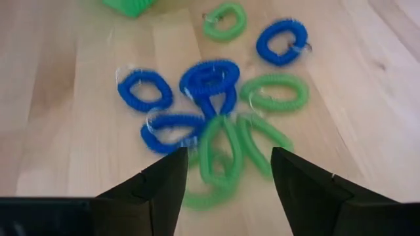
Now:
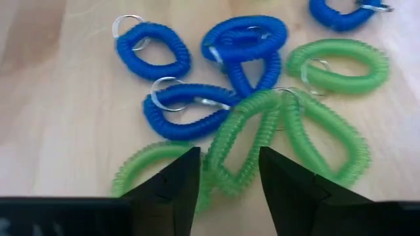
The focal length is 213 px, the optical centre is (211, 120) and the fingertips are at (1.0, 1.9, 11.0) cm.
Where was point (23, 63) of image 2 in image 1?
[48, 105]
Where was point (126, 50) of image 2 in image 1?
[125, 91]
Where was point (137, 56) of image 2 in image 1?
[133, 95]
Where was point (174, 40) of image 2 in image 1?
[160, 81]
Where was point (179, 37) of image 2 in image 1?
[163, 79]
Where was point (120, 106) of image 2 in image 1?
[124, 133]
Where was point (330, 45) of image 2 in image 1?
[269, 79]
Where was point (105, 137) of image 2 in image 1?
[115, 157]
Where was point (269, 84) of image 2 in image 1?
[228, 109]
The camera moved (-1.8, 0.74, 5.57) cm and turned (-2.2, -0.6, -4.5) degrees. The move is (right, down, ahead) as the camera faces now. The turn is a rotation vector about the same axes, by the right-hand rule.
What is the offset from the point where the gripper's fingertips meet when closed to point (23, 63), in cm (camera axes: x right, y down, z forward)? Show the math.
Match in image 1: (48, 105)
Lens distortion: small
Corrected for the turn = (48, 105) rotated by (2.2, 0.6, 4.5) degrees = (53, 84)
Parallax in x = 53 − 23 = 30 px
Pixels from centre = 53 − 211 = -158 px
Depth = (focal length × move right − pixels from centre × move ahead) / parallax = (213 × (-1.8) − (-158) × 5.57) / 30 = (-383.4 − (-880.06)) / 30 = 496.66 / 30 = 16.6 cm
Right of the camera ≈ -14.9 cm
Down from the camera ≈ -4.5 cm
From the fingertips = (right, down, depth) − fingertips = (-14.9, -4.5, 16.6) − (1.0, 1.9, 11.0) = (-15.9, -6.4, 5.6) cm
Would closing now pinch that exact spot? no
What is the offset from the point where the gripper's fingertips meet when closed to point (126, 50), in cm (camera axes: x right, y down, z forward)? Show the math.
Match in image 1: (125, 91)
Lens distortion: small
Corrected for the turn = (125, 91) rotated by (2.2, 0.6, 4.5) degrees = (130, 76)
Parallax in y = 76 − 50 = 26 px
Pixels from centre = 76 − 120 = -44 px
Depth = (focal length × move down − pixels from centre × move ahead) / parallax = (213 × 0.74 − (-44) × 5.57) / 26 = (157.62 − (-245.08)) / 26 = 402.7 / 26 = 15.5 cm
Right of the camera = (x − centre x) × depth / focal length = (126 − 211) × 15.5 / 213 = -6.2 cm
Down from the camera = (y − centre y) × depth / focal length = (50 − 120) × 15.5 / 213 = -5.1 cm
From the fingertips = (right, down, depth) − fingertips = (-6.2, -5.1, 15.5) − (1.0, 1.9, 11.0) = (-7.2, -7.0, 4.5) cm
Would closing now pinch that exact spot? no
